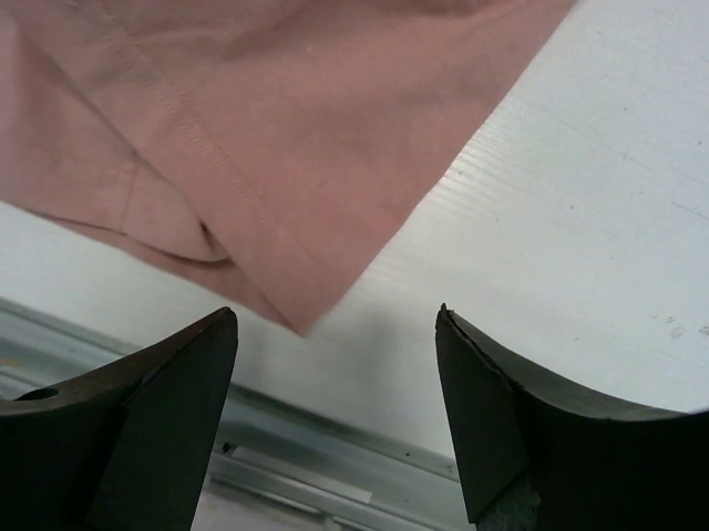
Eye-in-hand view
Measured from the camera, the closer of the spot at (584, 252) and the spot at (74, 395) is the spot at (74, 395).
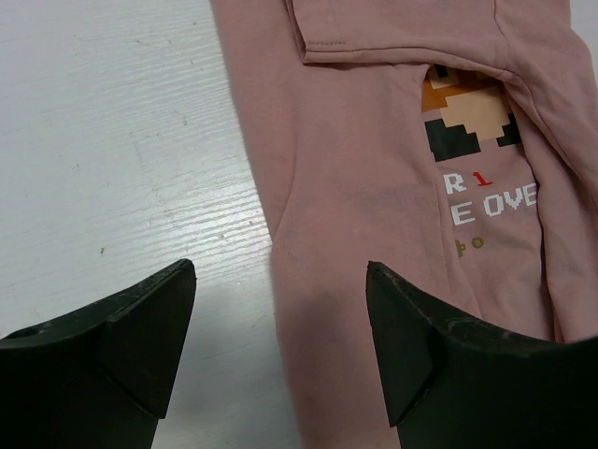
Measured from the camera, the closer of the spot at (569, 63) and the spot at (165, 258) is the spot at (165, 258).
